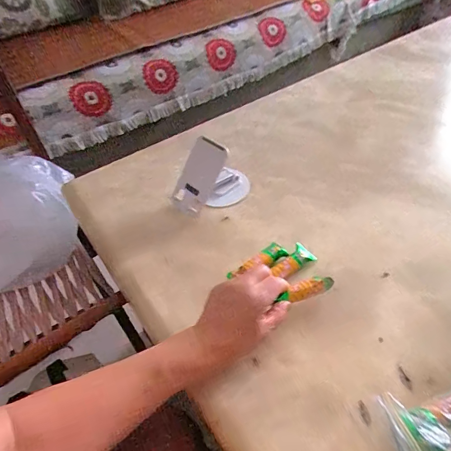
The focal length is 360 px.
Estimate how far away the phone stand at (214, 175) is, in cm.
56.2
